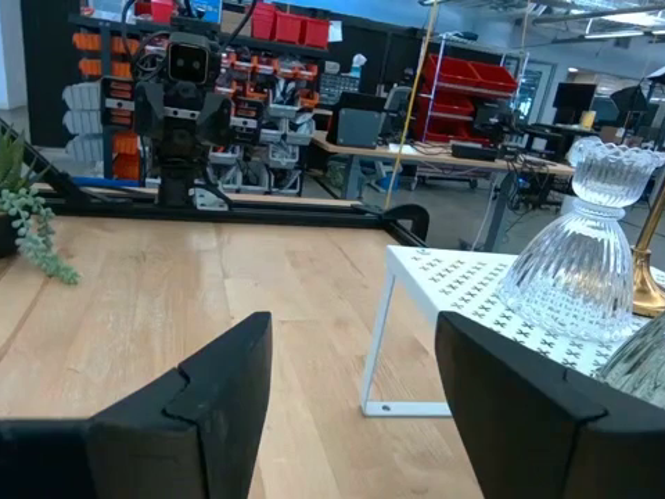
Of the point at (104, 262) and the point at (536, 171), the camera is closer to the point at (104, 262).
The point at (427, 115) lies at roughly 4754 mm from the camera.
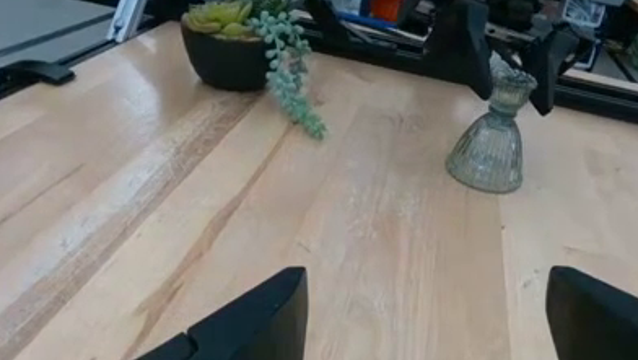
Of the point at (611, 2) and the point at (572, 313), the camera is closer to the point at (572, 313).
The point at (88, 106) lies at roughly 480 mm from the camera.
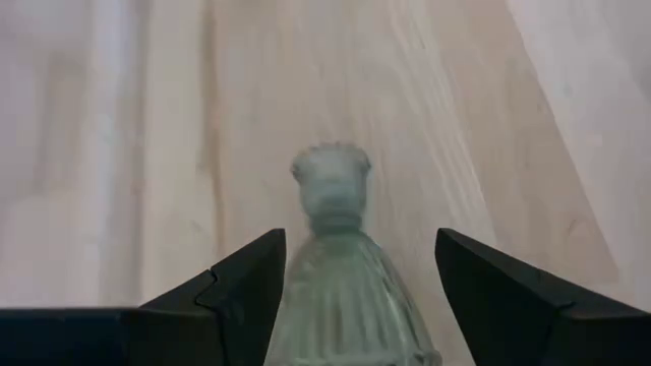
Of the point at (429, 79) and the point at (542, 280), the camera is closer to the point at (542, 280).
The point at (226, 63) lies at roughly 214 mm from the camera.
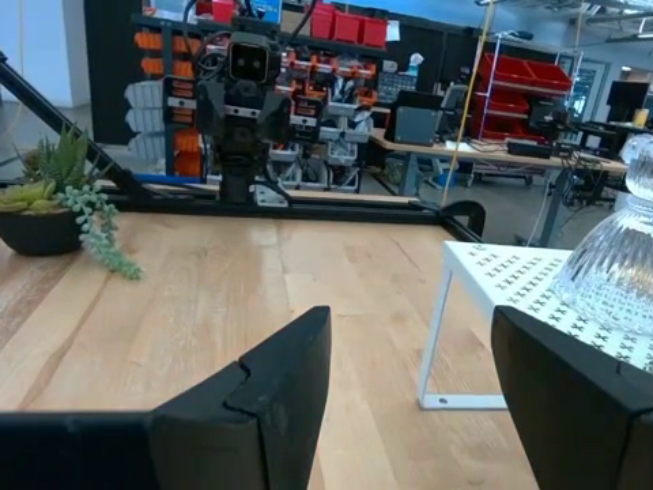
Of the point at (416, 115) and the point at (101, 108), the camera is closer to the point at (416, 115).
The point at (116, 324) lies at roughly 421 mm from the camera.
